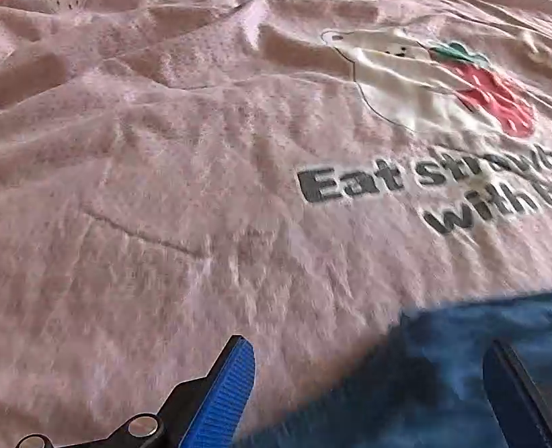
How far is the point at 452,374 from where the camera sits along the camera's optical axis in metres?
0.133

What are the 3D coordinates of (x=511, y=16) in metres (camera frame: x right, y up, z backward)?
(0.252, 0.243, -0.370)

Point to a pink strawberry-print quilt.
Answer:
(171,148)

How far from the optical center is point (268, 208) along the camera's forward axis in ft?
0.648

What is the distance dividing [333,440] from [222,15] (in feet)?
0.955

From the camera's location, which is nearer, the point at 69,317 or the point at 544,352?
the point at 544,352

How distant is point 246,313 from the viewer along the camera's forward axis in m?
0.168

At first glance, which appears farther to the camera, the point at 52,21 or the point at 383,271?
the point at 52,21

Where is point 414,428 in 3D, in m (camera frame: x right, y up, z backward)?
(0.046, -0.072, -0.126)

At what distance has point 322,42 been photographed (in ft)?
0.946

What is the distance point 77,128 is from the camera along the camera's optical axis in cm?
22.8

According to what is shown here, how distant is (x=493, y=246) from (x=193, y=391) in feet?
0.519

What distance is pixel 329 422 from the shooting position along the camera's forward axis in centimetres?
12.9

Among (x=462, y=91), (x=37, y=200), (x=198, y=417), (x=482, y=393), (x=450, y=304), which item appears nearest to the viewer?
(x=198, y=417)

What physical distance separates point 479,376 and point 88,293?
0.552ft

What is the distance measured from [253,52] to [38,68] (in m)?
0.172

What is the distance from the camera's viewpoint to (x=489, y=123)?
0.240 metres

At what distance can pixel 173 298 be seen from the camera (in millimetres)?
172
